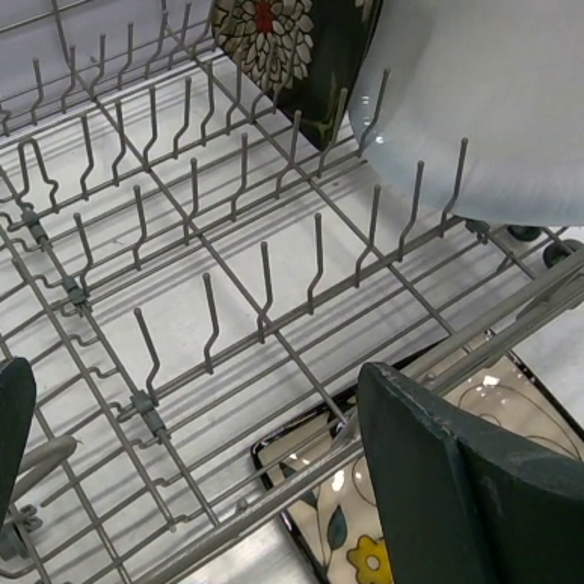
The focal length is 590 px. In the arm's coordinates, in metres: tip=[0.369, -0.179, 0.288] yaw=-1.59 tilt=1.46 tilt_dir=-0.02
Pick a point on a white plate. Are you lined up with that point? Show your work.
White plate: at (559, 53)
Going straight down, the gripper lands at: (200, 565)
Error right in the picture: about 0.224 m
Error up in the picture: about 0.271 m
Picture right, in the arm's axes = (cos(yaw), sin(yaw)) = (cos(-1.59), sin(-1.59)) = (-0.019, -1.000)
Picture up, in the arm's axes = (-sin(yaw), cos(yaw)) = (1.000, -0.019)
Move = error right * picture right + error up * picture up = 0.224 * (-0.019, -1.000) + 0.271 * (1.000, -0.019) = (0.267, -0.229) m
New position = tip + move = (0.369, -0.179) + (0.267, -0.229) = (0.636, -0.408) m
Length of the move = sqrt(0.267^2 + (-0.229)^2) = 0.352 m
Lined up (within 0.02 m)? 0.352 >= 0.02, so no
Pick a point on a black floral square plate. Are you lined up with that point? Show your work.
Black floral square plate: at (296, 0)
Going straight down, the gripper lands at: (200, 565)
Error right in the picture: about 0.070 m
Error up in the picture: about 0.385 m
Picture right, in the arm's axes = (cos(yaw), sin(yaw)) = (cos(-1.59), sin(-1.59)) = (-0.019, -1.000)
Picture up, in the arm's axes = (-sin(yaw), cos(yaw)) = (1.000, -0.019)
Move = error right * picture right + error up * picture up = 0.070 * (-0.019, -1.000) + 0.385 * (1.000, -0.019) = (0.384, -0.077) m
New position = tip + move = (0.369, -0.179) + (0.384, -0.077) = (0.753, -0.256) m
Length of the move = sqrt(0.384^2 + (-0.077)^2) = 0.392 m
Lined up (within 0.02 m)? 0.392 >= 0.02, so no
